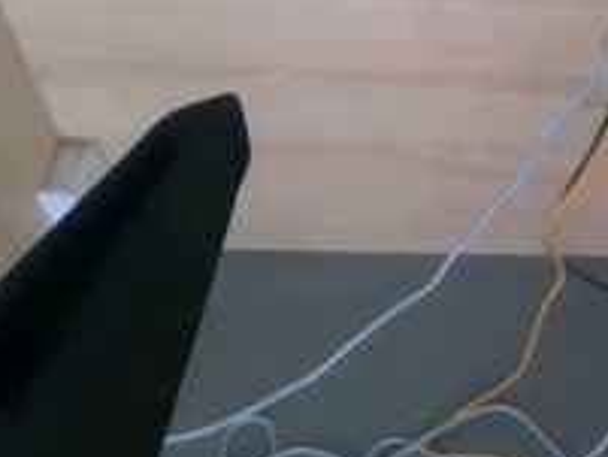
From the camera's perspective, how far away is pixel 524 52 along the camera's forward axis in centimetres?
105.2

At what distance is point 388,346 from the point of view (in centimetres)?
127.9

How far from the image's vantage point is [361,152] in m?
1.22

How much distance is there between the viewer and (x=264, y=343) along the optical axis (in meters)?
1.31

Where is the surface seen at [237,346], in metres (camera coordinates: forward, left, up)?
(1.317, 0.070, -0.142)

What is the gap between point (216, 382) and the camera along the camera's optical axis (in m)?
1.29

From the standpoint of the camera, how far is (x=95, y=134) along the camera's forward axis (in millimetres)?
1273

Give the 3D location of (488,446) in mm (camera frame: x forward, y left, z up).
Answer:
(1182, -214, -251)

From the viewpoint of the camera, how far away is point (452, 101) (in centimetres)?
112.6

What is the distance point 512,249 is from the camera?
4.307ft

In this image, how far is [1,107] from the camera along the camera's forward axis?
3.746ft

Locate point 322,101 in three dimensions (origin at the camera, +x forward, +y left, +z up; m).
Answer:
(1.164, -0.025, 0.141)
